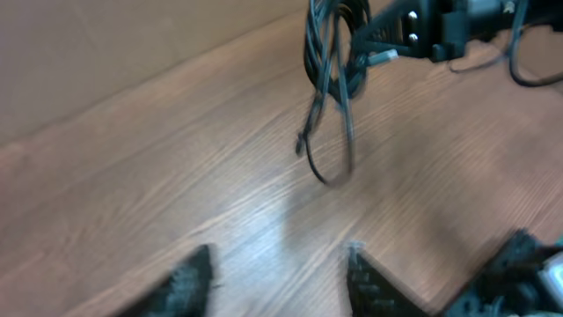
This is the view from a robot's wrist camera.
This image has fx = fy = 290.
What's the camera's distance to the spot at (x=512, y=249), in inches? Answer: 20.6 in
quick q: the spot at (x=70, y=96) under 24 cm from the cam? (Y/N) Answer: N
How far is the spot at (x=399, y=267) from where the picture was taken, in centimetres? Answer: 51.9 cm
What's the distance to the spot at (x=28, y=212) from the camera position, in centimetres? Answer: 52.0 cm
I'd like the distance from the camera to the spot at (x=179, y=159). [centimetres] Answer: 58.6 cm
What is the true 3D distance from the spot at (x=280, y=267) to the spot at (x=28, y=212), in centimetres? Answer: 47.2 cm
